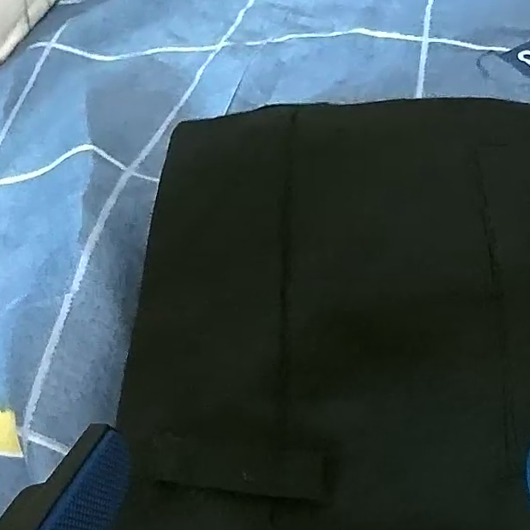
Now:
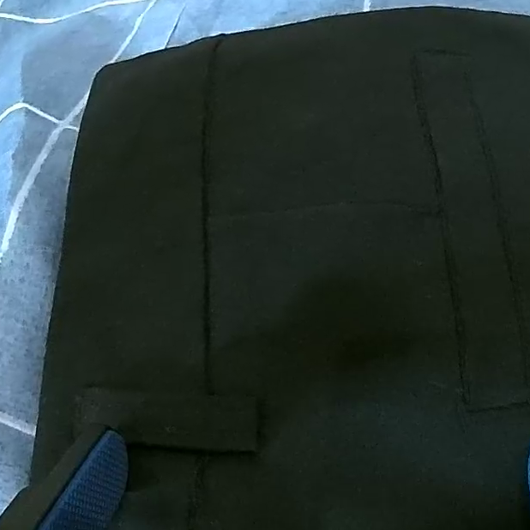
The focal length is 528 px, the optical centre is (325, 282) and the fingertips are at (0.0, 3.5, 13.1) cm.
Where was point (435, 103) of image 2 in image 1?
[491, 194]
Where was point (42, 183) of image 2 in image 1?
[112, 227]
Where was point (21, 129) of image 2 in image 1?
[89, 171]
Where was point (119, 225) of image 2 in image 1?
[199, 283]
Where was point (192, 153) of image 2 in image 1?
[270, 221]
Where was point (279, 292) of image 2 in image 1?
[348, 358]
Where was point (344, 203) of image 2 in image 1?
[410, 282]
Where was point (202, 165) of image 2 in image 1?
[281, 233]
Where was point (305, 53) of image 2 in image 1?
[376, 137]
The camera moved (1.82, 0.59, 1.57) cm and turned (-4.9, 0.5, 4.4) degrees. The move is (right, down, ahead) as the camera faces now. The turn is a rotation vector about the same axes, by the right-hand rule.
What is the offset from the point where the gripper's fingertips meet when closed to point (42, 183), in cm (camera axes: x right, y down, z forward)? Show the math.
Match in image 1: (112, 227)
Lens distortion: too large to triangulate
Estimated depth ~ 16.9 cm
Right of the camera ~ -10.3 cm
Down from the camera ~ -3.6 cm
From the fingertips = (right, down, depth) - fingertips = (-10.3, -3.6, 16.9) - (0.0, 3.5, 13.1) = (-10.3, -7.1, 3.8) cm
Between the fingers? no
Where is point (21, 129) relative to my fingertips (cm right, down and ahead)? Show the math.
Match in image 1: (89, 171)
Lens distortion: too large to triangulate
Estimated depth ~ 18.0 cm
Right of the camera ~ -12.2 cm
Down from the camera ~ -6.1 cm
From the fingertips = (right, down, depth) - fingertips = (-12.2, -6.1, 18.0) - (0.0, 3.5, 13.1) = (-12.2, -9.6, 4.9) cm
Between the fingers? no
